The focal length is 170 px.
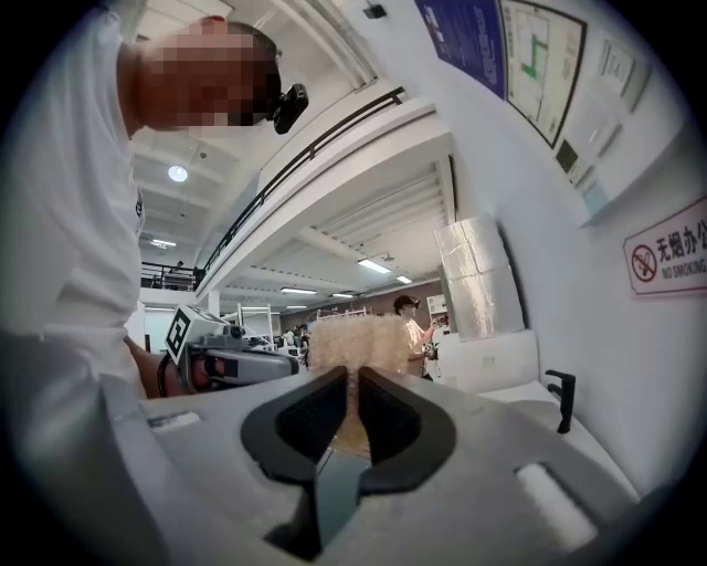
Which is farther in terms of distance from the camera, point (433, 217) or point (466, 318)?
point (433, 217)

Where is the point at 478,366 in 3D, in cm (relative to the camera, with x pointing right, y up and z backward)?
(61.5, -41.4, -66.8)

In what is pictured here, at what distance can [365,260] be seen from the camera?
3.21 metres

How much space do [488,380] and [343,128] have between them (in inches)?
113.52

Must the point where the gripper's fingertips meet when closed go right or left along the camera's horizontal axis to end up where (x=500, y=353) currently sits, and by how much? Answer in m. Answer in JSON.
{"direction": "right", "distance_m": 0.715}

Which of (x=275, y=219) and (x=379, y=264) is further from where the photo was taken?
(x=379, y=264)

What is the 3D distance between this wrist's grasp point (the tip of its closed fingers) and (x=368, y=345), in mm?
20

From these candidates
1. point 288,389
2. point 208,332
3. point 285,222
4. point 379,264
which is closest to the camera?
point 288,389

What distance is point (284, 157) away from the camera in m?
2.72

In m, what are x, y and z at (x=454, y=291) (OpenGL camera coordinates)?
(0.563, -0.046, -0.863)

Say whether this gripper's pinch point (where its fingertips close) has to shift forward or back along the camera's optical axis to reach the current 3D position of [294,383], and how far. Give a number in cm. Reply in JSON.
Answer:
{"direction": "back", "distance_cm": 3.1}

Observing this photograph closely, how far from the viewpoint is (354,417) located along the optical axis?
0.10 metres

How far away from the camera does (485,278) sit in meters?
0.78

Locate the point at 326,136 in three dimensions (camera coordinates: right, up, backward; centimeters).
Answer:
(-40.2, 205.4, -187.6)

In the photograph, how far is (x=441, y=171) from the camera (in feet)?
4.45

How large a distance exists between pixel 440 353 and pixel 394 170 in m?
1.43

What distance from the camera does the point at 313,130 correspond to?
2320 millimetres

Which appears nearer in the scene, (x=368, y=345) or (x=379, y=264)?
(x=368, y=345)

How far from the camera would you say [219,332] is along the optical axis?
0.20 m

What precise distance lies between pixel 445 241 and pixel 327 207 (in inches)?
48.89

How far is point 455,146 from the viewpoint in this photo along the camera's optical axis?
934 millimetres

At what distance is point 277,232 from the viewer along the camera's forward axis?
195.8 cm

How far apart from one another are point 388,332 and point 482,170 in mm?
1147

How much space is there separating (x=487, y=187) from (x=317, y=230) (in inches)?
88.52

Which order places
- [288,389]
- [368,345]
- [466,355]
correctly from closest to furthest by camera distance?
[288,389] < [368,345] < [466,355]

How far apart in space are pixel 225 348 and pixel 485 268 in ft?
3.56

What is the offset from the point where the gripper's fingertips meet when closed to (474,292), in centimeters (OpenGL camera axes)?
(66.1, 0.3, -69.6)
